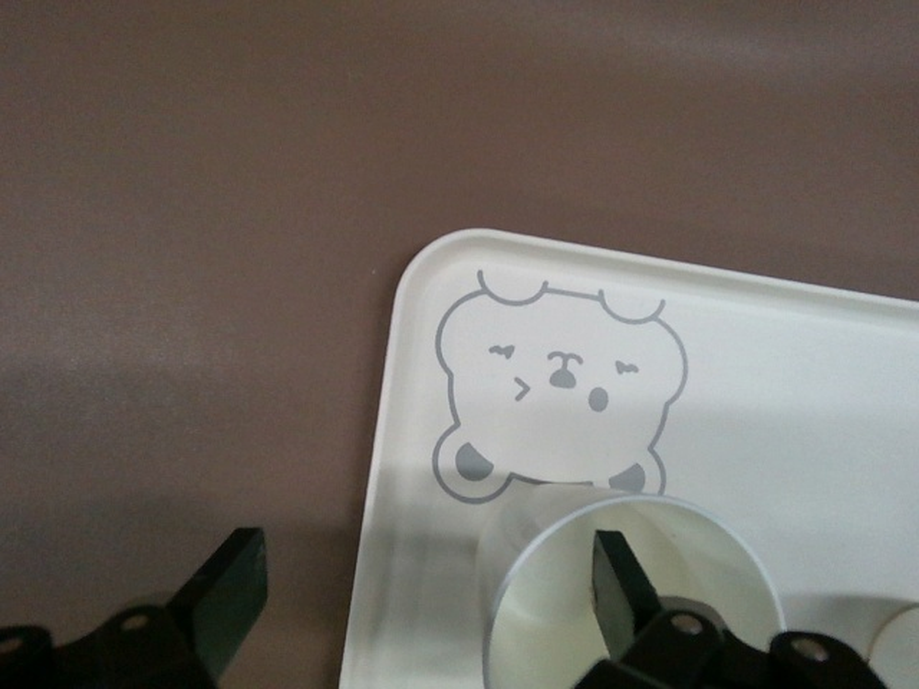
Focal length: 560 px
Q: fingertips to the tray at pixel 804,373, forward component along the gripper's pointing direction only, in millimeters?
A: about 76 mm
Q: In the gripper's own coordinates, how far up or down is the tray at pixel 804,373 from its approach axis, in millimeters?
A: 46 mm up
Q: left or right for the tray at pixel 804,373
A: right
